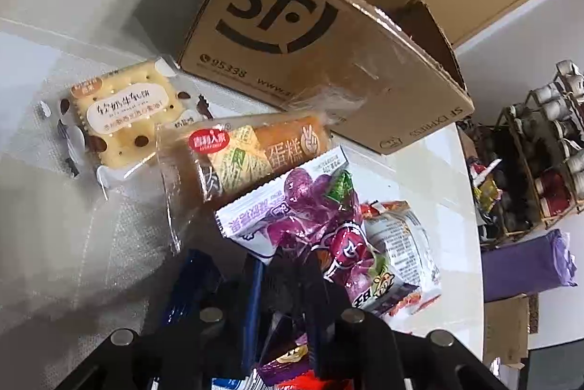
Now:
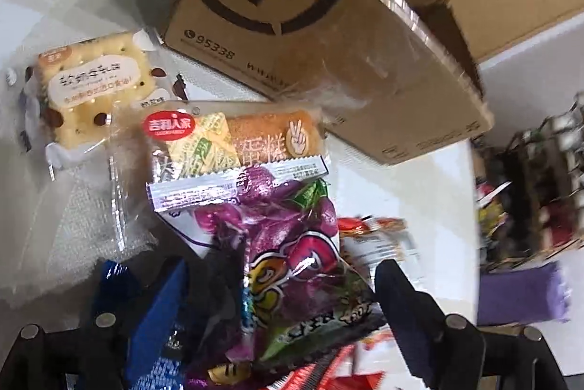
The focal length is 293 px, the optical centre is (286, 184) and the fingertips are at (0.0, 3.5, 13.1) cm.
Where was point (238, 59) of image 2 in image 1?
[250, 77]
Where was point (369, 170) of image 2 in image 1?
[370, 161]
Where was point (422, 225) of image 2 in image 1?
[423, 205]
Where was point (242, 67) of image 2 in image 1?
[254, 83]
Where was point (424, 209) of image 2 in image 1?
[423, 191]
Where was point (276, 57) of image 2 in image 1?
[283, 72]
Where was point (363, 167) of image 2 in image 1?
[365, 159]
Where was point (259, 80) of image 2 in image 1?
[269, 93]
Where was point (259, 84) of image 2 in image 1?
[268, 97]
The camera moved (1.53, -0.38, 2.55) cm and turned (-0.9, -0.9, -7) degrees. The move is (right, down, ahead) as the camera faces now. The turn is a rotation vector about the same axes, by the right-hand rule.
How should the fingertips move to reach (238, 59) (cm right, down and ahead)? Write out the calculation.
Match in image 1: (250, 77)
Lens distortion: too large to triangulate
Depth ≈ 15.7 cm
Right of the camera ≈ -2.7 cm
Down from the camera ≈ -7.2 cm
Offset = (right, down, depth) - fingertips = (-2.7, -7.2, 15.7) - (0.0, 3.5, 13.1) = (-2.7, -10.7, 2.6) cm
Between the fingers? no
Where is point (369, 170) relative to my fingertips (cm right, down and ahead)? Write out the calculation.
Match in image 1: (370, 161)
Lens distortion: small
Corrected for the turn = (370, 161) rotated by (0.9, 0.9, 7) degrees = (378, 167)
Parallax in x = 378 - 369 = 9 px, too small to triangulate
Depth ≈ 23.4 cm
Right of the camera ≈ 6.8 cm
Down from the camera ≈ -1.1 cm
Offset = (right, down, depth) - fingertips = (6.8, -1.1, 23.4) - (0.0, 3.5, 13.1) = (6.8, -4.6, 10.3) cm
Between the fingers? no
